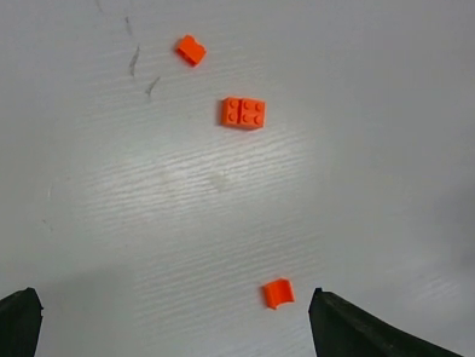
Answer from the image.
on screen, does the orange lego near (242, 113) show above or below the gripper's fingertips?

above

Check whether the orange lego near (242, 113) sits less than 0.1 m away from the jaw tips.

no

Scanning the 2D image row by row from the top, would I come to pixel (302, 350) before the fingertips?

no

